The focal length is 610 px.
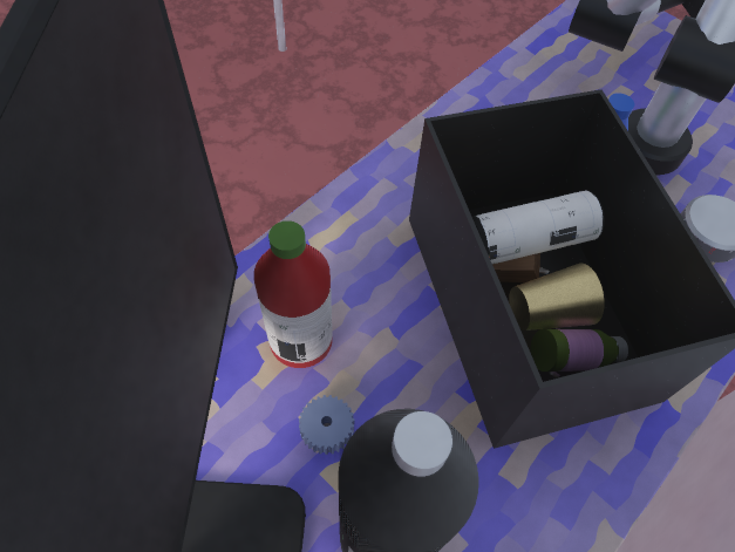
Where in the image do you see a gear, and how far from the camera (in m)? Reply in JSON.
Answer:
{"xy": [321, 416], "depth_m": 0.609}

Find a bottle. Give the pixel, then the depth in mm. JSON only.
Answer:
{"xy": [402, 492], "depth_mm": 328}

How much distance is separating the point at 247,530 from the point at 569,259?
0.476 metres

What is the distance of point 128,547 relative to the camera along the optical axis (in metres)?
0.343

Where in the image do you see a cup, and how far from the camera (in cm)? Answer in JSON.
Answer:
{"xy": [558, 299], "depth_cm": 61.1}

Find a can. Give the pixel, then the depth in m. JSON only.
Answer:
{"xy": [719, 226], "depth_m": 0.738}

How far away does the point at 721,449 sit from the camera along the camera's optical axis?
119.6 centimetres

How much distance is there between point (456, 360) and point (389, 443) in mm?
348

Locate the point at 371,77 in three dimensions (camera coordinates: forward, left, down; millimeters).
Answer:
(2156, -13, -687)

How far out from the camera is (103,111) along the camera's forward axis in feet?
0.925

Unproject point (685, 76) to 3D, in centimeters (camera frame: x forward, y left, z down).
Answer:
(70.6, -36.7, -23.0)

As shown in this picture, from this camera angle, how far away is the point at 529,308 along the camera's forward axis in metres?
0.609

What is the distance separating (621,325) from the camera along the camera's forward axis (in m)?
0.696

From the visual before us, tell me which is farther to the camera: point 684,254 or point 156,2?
point 684,254

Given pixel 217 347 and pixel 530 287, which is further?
pixel 530 287

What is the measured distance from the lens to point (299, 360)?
25.25 inches

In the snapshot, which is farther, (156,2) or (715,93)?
(715,93)

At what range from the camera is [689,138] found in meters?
0.813

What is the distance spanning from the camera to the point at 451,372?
663 millimetres

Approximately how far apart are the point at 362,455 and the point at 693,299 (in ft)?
1.269

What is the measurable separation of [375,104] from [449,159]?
4.842 feet
